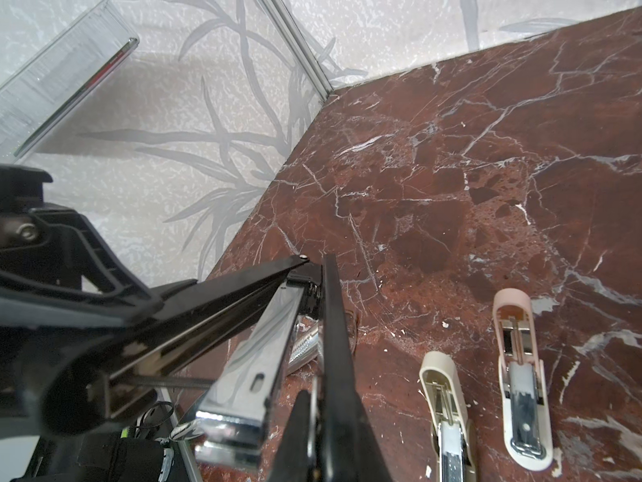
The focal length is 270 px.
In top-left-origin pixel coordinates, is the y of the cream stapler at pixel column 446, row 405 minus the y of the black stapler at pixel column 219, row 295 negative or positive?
positive

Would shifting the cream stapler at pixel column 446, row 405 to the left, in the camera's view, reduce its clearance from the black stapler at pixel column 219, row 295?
yes

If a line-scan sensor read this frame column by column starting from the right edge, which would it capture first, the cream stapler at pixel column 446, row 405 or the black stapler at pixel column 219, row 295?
the cream stapler

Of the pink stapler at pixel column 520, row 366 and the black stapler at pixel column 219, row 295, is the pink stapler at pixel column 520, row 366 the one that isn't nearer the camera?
yes

